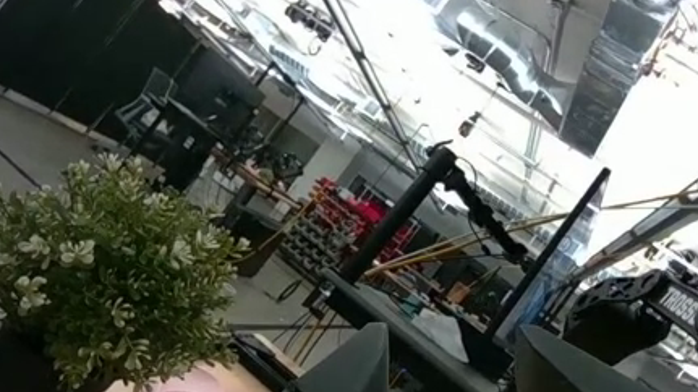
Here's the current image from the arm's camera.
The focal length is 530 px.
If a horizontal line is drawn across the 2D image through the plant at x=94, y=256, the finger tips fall below it.
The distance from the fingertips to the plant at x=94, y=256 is 0.309 meters.
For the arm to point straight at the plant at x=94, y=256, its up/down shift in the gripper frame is 0.060 meters down.
